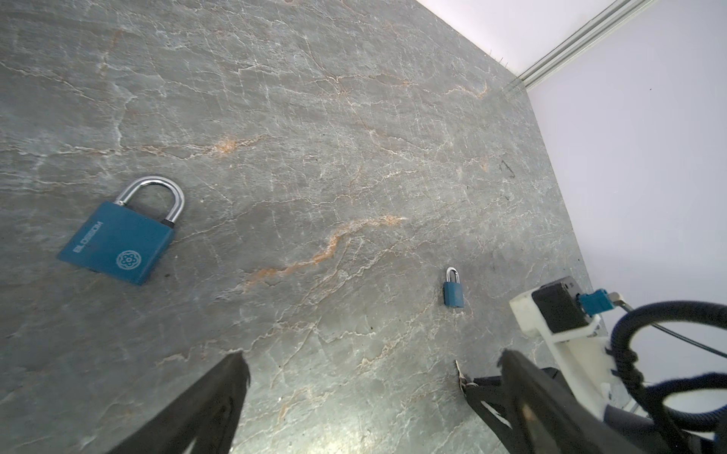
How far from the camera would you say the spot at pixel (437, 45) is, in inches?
18 in.
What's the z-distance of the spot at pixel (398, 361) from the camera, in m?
Somewhere near 0.23 m.
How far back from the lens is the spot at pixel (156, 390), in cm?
14 cm, roughly.
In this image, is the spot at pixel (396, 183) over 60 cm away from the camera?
no
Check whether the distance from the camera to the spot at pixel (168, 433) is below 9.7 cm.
yes
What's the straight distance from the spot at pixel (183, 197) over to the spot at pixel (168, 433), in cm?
About 15 cm, straight-line.
